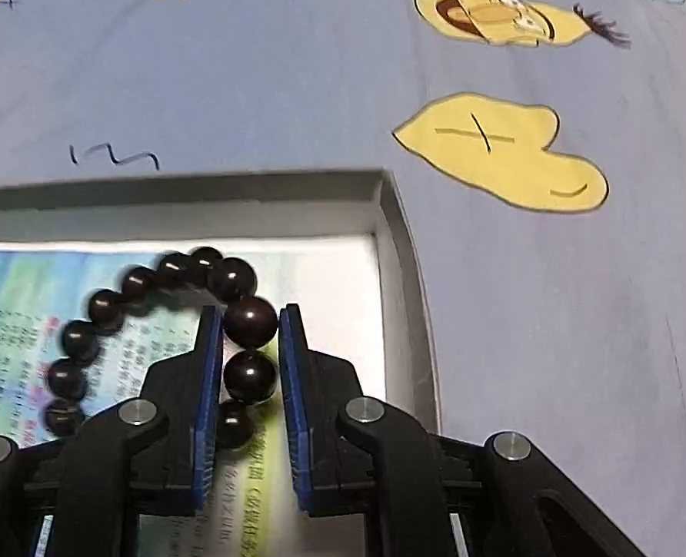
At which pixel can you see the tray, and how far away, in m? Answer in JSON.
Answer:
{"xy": [114, 203], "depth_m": 0.155}

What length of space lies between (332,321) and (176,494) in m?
0.102

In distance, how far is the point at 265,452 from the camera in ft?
0.454

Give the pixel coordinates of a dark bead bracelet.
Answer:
[103, 303]

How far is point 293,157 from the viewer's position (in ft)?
0.661

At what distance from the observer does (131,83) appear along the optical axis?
0.235 meters

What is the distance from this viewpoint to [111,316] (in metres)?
0.151

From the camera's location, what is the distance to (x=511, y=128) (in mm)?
213

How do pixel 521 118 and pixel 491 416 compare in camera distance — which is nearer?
pixel 491 416

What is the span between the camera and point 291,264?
0.555 ft

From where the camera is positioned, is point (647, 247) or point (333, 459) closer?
point (333, 459)

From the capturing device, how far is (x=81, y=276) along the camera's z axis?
166 millimetres

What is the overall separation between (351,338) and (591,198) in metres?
0.126

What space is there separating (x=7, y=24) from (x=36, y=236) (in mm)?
274

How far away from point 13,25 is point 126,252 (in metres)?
0.293

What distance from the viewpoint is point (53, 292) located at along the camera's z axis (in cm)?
16.2

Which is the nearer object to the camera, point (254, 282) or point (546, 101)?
point (254, 282)

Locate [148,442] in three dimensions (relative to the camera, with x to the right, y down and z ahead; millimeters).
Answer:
(-30, 28, 70)

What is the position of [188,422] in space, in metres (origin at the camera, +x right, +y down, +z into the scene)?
(-0.025, 0.025, 0.074)
